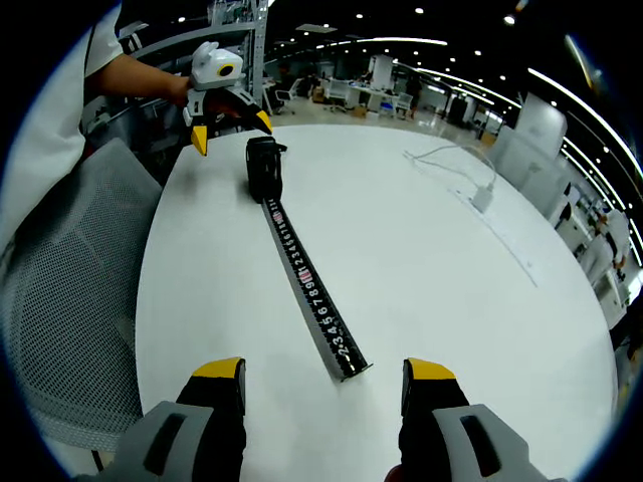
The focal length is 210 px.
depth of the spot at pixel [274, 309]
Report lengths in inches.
7.3 inches.

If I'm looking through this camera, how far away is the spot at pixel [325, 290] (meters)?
0.196 meters.

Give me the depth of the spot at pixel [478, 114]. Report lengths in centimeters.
337.9 centimeters.

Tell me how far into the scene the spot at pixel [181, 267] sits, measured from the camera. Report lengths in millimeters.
206 millimeters.

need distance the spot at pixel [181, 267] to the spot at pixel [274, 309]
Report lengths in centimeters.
12.6 centimeters.

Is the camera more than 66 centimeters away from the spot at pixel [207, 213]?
No.

